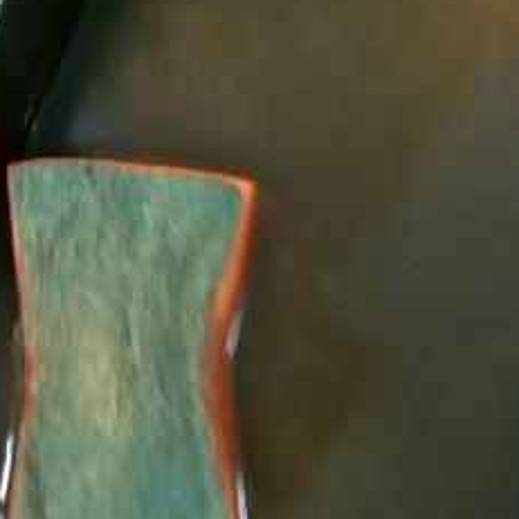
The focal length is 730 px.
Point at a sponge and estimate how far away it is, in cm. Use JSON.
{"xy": [131, 232], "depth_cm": 15.3}
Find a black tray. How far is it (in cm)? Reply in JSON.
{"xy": [486, 115], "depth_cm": 18.6}
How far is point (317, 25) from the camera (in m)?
0.179
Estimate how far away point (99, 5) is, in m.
0.171
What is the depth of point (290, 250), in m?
0.184
